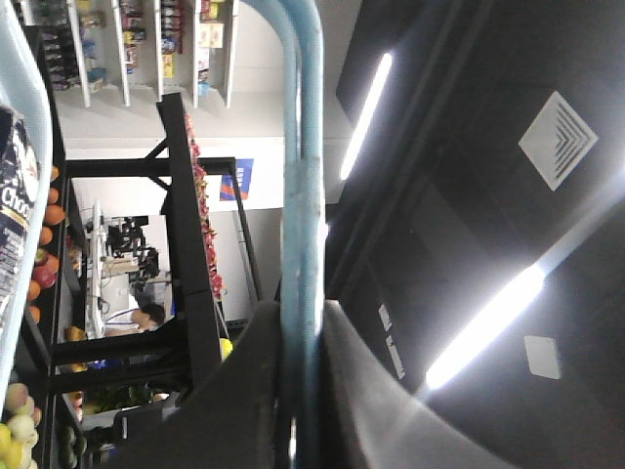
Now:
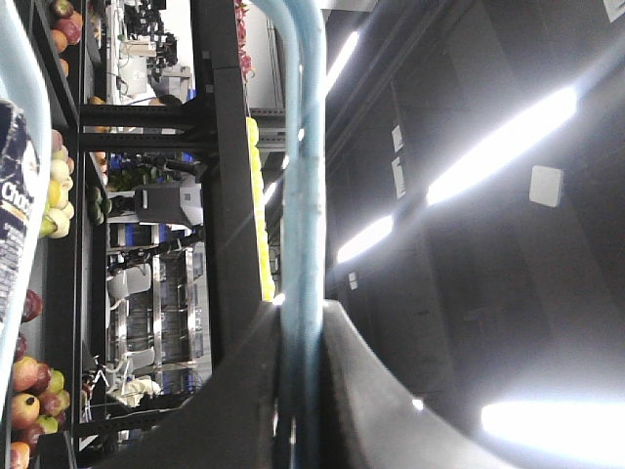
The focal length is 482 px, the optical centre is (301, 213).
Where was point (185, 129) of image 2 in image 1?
[161, 354]
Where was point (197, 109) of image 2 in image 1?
[173, 333]
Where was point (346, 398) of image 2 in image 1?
on the gripper
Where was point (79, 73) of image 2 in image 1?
[53, 313]
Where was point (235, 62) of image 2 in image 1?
[206, 285]
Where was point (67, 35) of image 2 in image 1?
[41, 282]
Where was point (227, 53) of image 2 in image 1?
[197, 277]
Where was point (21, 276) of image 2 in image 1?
out of view
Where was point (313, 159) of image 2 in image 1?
moved
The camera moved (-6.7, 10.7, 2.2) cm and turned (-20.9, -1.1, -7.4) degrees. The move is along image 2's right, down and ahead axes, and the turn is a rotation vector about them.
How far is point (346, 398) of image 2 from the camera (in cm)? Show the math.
Match in image 1: it moves with the camera, so can't triangulate
Estimated depth ≈ 8.2 cm
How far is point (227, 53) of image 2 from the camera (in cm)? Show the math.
Match in image 1: (197, 277)
Lens distortion: small
Without the rotation = (197, 277) rotated by (20.9, 1.1, 7.4) degrees = (208, 85)
Parallax in y = 85 - 53 = 32 px
Pixels from centre = 85 - 213 = -128 px
Depth = (focal length · move down - pixels from centre · move ahead) / parallax = (482 · 10.7 - (-128) · 2.2) / 32 = (5157.4 - (-281.6)) / 32 = 5439 / 32 = 170.0 cm
